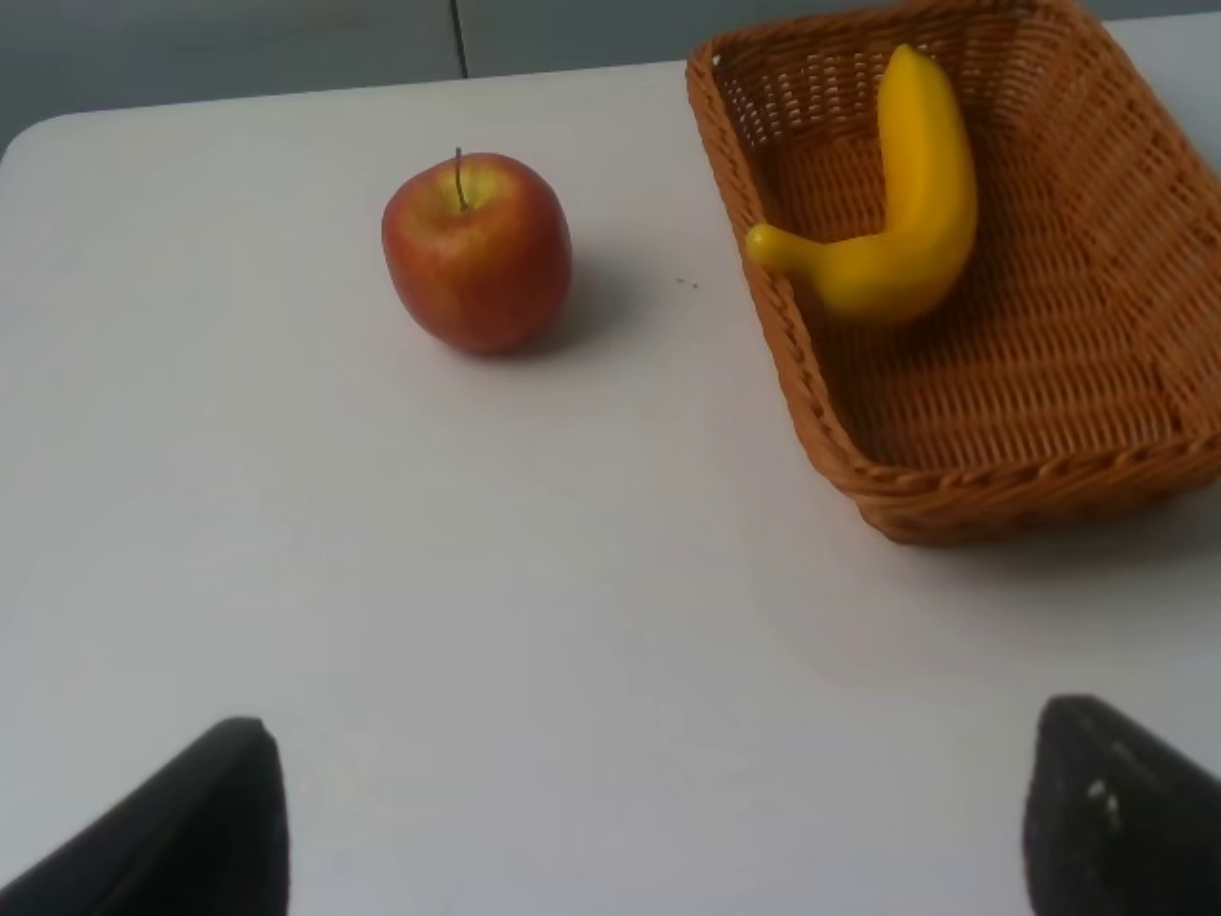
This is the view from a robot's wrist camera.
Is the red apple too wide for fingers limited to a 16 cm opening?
No.

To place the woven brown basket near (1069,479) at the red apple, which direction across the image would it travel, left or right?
Left.

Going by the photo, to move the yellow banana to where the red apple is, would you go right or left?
Left.

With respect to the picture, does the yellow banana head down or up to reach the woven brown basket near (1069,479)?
Down.

